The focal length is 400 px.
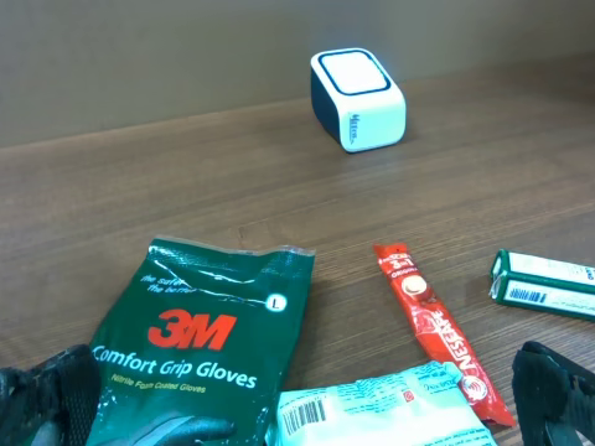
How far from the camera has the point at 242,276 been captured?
0.298 meters

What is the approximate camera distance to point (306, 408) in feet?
0.705

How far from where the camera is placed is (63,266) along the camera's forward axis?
34.7 centimetres

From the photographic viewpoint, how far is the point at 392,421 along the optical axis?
0.204 meters

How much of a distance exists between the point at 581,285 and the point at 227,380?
9.60 inches

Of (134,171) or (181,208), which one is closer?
(181,208)

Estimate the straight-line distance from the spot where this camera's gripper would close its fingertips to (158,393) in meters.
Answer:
0.169

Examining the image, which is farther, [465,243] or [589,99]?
[589,99]

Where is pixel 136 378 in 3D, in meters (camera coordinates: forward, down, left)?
(0.241, 0.093, 0.095)

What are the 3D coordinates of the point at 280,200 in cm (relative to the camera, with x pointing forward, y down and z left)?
(41.4, -2.4, 1.7)

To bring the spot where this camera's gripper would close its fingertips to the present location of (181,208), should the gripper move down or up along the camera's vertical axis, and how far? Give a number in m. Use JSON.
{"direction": "up", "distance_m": 0.048}

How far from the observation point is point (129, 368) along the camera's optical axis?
0.810 feet

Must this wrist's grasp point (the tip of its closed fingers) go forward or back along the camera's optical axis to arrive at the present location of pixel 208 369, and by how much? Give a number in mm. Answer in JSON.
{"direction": "forward", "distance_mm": 142}

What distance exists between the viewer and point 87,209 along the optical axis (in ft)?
1.352

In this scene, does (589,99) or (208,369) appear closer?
(208,369)

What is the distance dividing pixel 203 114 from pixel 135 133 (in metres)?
0.099

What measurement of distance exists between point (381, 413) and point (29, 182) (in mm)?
449

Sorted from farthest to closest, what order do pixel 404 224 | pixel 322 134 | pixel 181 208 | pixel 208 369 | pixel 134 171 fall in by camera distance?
1. pixel 322 134
2. pixel 134 171
3. pixel 181 208
4. pixel 404 224
5. pixel 208 369

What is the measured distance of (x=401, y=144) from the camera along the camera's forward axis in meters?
0.500

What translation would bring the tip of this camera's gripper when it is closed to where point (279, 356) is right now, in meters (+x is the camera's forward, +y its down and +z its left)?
(0.149, 0.047, 0.013)

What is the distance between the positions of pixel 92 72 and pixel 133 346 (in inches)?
15.77

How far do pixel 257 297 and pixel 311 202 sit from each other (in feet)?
0.496

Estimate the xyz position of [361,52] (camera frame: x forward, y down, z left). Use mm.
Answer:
(511, -218, -82)

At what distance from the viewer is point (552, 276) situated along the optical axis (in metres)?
0.274

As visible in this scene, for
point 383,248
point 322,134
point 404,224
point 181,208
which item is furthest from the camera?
point 322,134

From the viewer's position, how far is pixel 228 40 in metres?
0.544

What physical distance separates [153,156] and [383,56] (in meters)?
0.389
